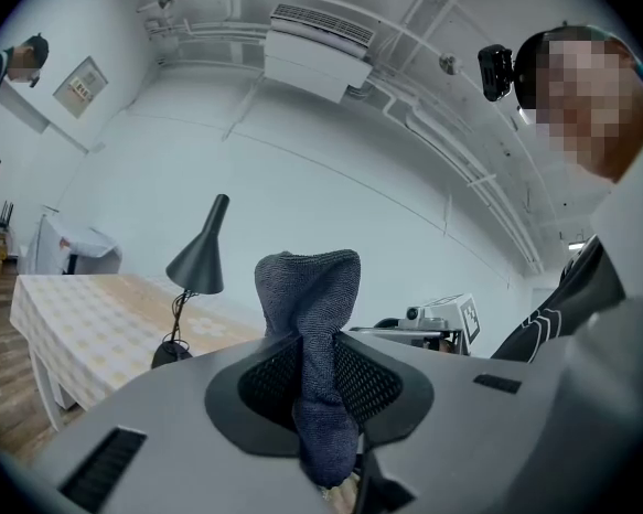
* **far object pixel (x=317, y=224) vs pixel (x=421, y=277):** pixel (x=421, y=277)
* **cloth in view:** 1
